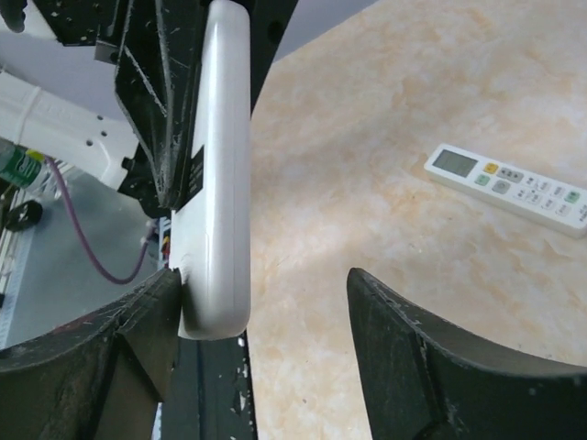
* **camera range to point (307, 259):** 453 mm
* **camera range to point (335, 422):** 358 mm
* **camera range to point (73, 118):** 394 mm
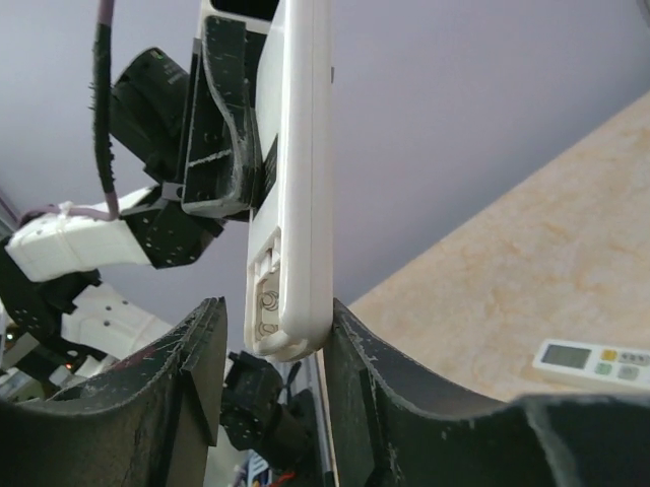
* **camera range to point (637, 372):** 362 mm
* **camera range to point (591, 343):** 406 mm
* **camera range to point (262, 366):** 519 mm
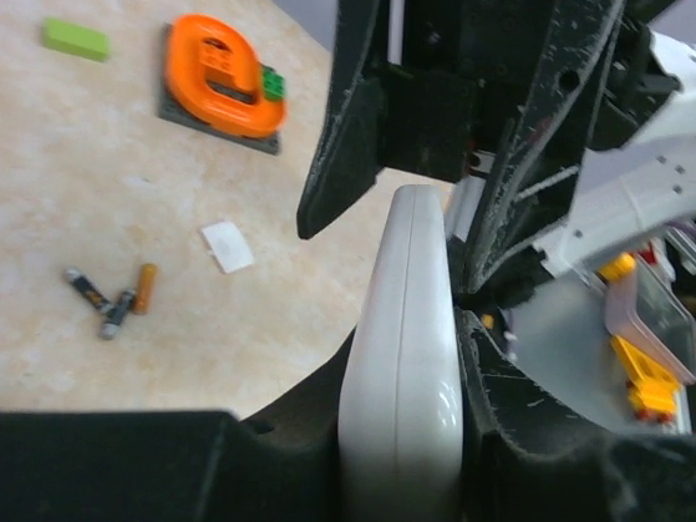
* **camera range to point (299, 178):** 619 mm
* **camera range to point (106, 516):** 39 mm
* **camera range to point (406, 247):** 122 mm
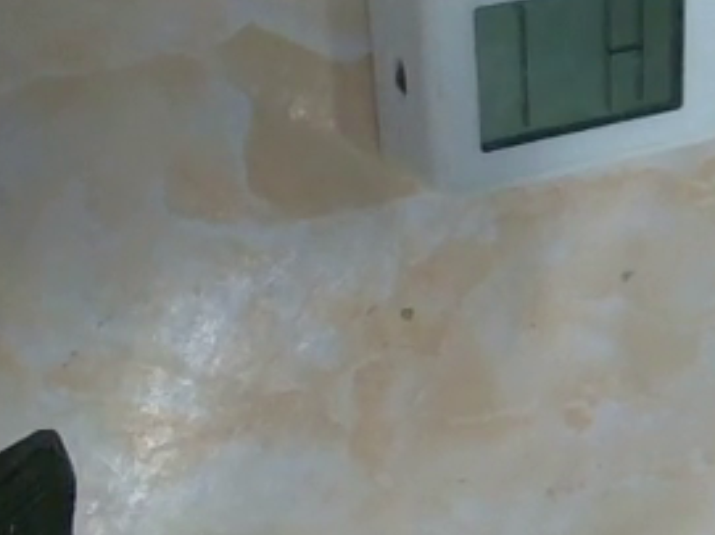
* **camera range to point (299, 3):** 170 mm
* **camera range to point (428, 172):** 169 mm
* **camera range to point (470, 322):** 201 mm
